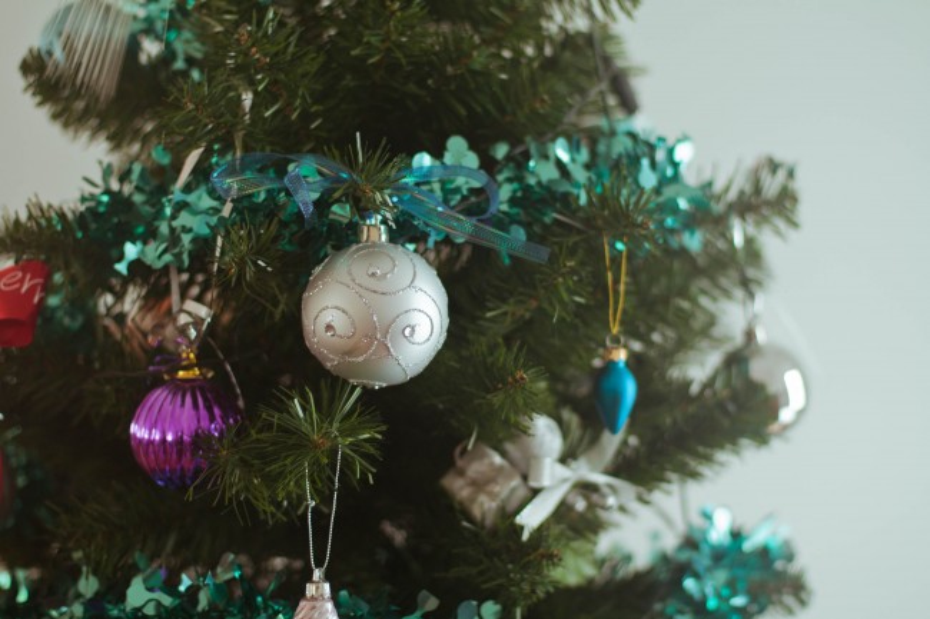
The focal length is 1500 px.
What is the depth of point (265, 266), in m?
0.655
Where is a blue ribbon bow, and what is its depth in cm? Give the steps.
Position in the image: (399, 196)
Edges: (213, 170), (548, 250)
Size in the image = sqrt((548 - 213)^2 + (250 - 170)^2) = 344 px
Real size ≈ 14.9 cm
Depth = focal length * real size / size in the image = 1500 * 14.9 / 344 = 65.0 cm
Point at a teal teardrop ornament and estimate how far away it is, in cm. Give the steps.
Position in the image: (615, 389)
Edges: (614, 433), (615, 346)
Size in the image = sqrt((615 - 614)^2 + (433 - 346)^2) = 87 px
Real size ≈ 4.3 cm
Depth = focal length * real size / size in the image = 1500 * 4.3 / 87 = 74.1 cm
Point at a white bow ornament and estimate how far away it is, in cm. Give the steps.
Position in the image: (564, 473)
Edges: (515, 466), (631, 483)
Size in the image = sqrt((631 - 515)^2 + (483 - 466)^2) = 117 px
Real size ≈ 5.9 cm
Depth = focal length * real size / size in the image = 1500 * 5.9 / 117 = 75.6 cm
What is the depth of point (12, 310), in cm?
71.9
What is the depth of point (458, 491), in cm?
73.4
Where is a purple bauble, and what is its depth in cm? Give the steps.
Position in the image: (179, 429)
Edges: (148, 472), (211, 383)
Size in the image = sqrt((211 - 148)^2 + (472 - 383)^2) = 109 px
Real size ≈ 4.9 cm
Depth = focal length * real size / size in the image = 1500 * 4.9 / 109 = 67.4 cm
